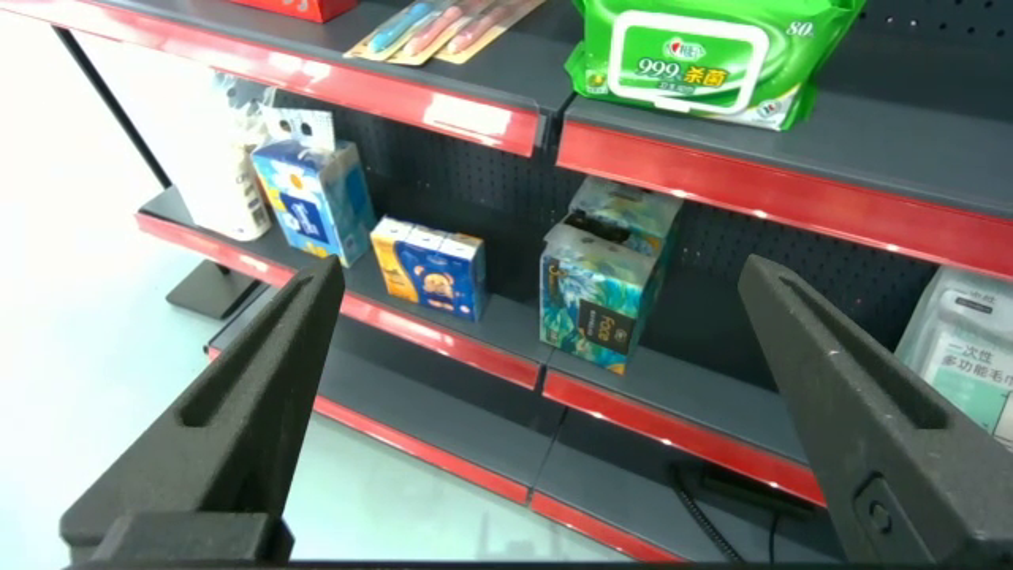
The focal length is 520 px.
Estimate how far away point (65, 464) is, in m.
1.187
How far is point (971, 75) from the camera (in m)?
0.481
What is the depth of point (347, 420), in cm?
109.5
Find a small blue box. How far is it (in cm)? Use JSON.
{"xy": [311, 179], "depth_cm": 74.4}
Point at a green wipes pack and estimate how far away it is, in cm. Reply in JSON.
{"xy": [705, 57], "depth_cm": 39.2}
